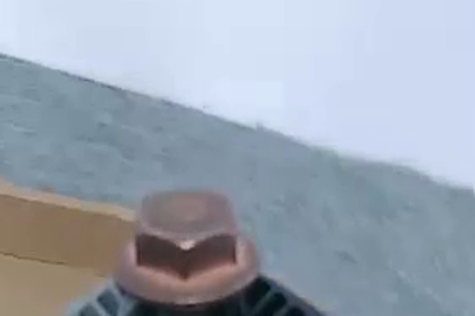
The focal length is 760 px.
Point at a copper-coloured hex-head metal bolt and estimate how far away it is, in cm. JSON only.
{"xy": [186, 257], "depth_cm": 10.8}
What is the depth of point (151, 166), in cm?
42.6
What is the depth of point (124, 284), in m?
0.110
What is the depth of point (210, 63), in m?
0.448
